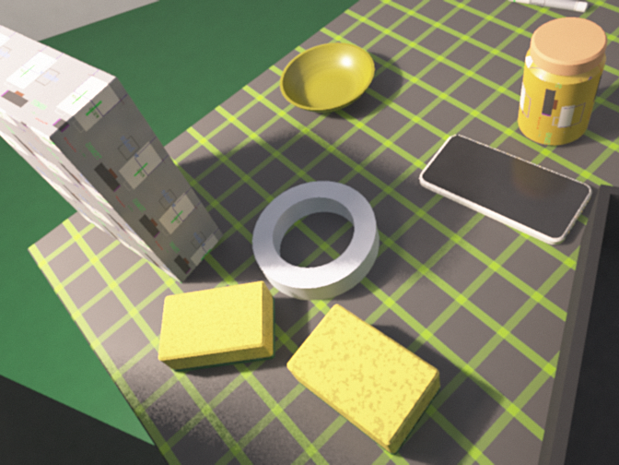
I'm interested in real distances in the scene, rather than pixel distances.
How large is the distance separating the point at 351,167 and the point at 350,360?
22.0 cm

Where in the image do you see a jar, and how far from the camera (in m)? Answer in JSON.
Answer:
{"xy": [561, 80], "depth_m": 0.438}

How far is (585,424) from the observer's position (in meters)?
0.37

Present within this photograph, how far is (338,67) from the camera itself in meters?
0.62

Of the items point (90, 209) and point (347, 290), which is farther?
point (90, 209)

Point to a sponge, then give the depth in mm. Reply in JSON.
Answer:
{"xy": [218, 327], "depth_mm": 445}

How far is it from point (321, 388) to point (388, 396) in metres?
0.05

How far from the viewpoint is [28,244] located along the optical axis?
189.1cm

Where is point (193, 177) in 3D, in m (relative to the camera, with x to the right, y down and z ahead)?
(-0.125, -0.059, 0.590)

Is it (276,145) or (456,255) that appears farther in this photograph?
(276,145)

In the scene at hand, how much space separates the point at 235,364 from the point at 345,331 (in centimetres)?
10.9

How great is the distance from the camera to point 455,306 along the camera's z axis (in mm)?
442

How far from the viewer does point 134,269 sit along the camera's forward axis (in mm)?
540

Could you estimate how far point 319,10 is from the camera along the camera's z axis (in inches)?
88.39

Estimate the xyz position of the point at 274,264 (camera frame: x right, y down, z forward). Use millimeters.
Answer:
(-31, 28, 477)

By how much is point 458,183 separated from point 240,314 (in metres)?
0.23

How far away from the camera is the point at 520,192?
1.563ft

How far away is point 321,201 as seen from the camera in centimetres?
51.1
